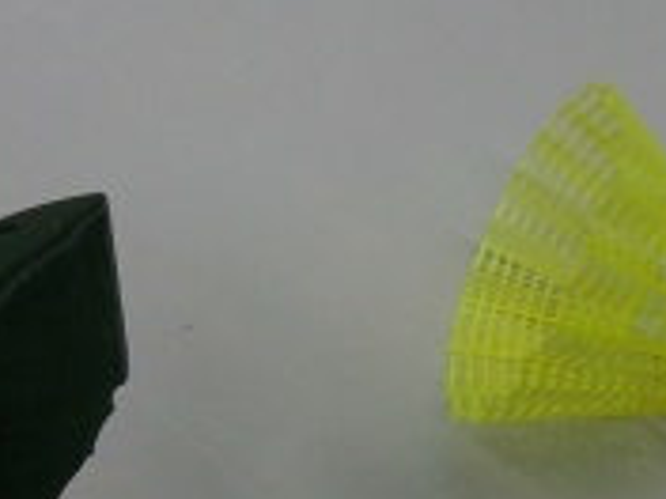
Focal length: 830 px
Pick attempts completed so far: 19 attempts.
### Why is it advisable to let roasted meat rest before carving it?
Resting helps the meat retain its juices when it is carved.

### Where along the depth axis is the white tabletop at pixel (217, 5), counting from the camera?
0.237 metres

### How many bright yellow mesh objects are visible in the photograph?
One

### Does the surface at (187, 247) or the surface at (512, 81) sit farther from the camera?
The surface at (512, 81)

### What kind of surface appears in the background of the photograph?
The background is a plain, smooth, pale grey or whitish surface.

### which one is more distant the surface at (73, 497) or the surface at (319, 111)
The surface at (319, 111)

### If you stretched a string from the surface at (554, 429) straight to the white tabletop at pixel (217, 5), how long would it be?
0.151 metres

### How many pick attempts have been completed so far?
19 attempts

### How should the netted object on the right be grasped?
It should be grasped gently, as its thin mesh could bend or be crushed under firm pressure.

